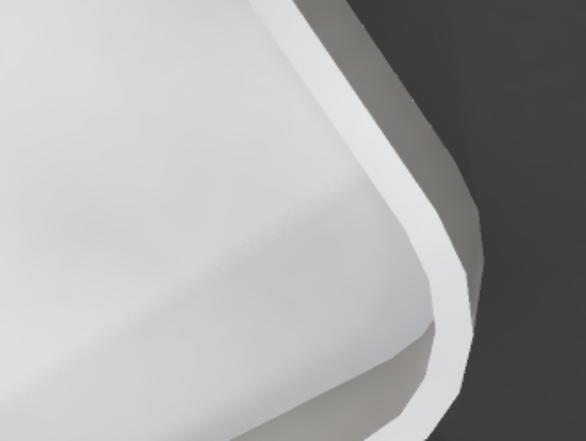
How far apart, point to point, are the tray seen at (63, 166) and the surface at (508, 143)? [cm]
12.3 cm.
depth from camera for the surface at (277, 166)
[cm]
18.3 cm.
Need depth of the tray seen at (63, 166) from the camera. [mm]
204 mm.
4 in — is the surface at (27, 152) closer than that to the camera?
Nope.
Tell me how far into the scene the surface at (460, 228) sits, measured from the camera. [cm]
15.0 cm.
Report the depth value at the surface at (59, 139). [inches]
7.9 in.
